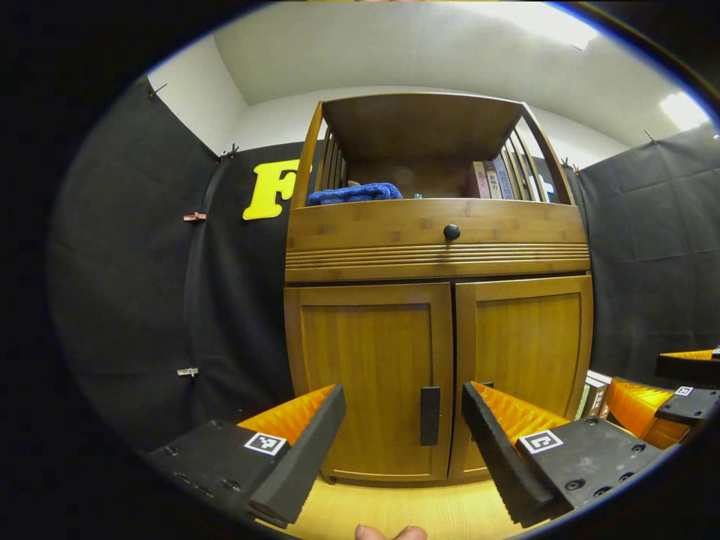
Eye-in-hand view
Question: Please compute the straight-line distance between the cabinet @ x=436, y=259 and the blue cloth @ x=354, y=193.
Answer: ~0.230 metres

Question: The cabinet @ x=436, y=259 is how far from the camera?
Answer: The depth is 0.357 metres.

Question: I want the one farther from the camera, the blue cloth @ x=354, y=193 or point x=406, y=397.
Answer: That would be the blue cloth @ x=354, y=193.

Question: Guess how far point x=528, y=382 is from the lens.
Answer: I'd estimate 0.292 metres.

